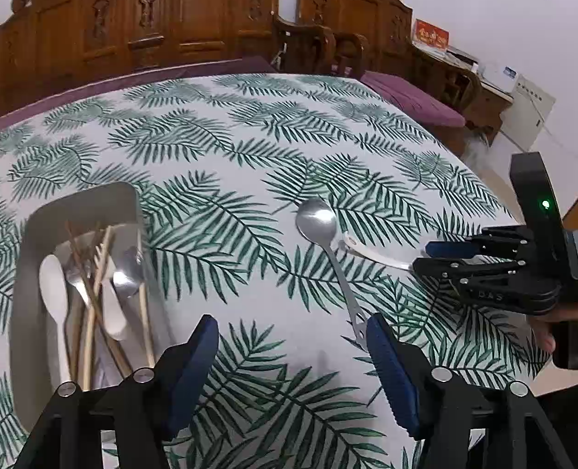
Input: Estimate how far from the lens the point at <122, 120> is.
Output: 42.1 cm
Input: Estimate how far from the lens the tray at <77, 210> is.
Output: 22.1 cm
Input: Estimate how far from the lens the point at <399, 337> is.
Output: 22.3 cm
Input: Estimate how far from the lens the point at <445, 285> is.
Output: 26.9 cm
Input: Estimate how far from the lens the point at <466, 180> is.
Output: 44.1 cm
